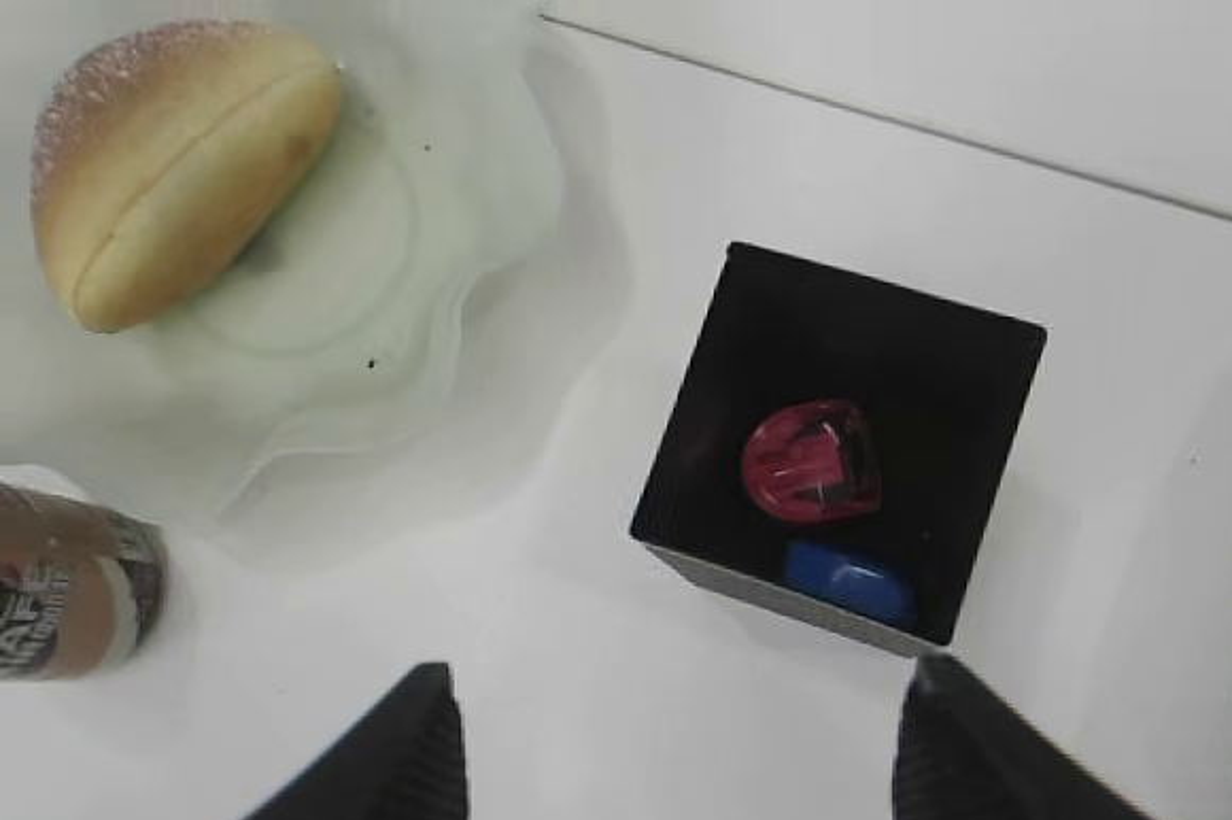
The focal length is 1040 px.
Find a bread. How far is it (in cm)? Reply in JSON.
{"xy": [181, 160], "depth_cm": 32.6}
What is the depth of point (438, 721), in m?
0.105
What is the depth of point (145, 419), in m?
0.355
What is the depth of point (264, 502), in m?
0.362
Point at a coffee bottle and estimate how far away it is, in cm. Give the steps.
Location: (64, 606)
Edges: (83, 500), (83, 674)
Span in the image = 674 - 500 = 174 px
Real span ≈ 5.5 cm
Distance from the camera = focal length × real span / span in the image = 1040 × 5.5 / 174 = 32.9 cm
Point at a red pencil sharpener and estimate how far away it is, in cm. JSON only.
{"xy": [808, 459], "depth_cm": 29.6}
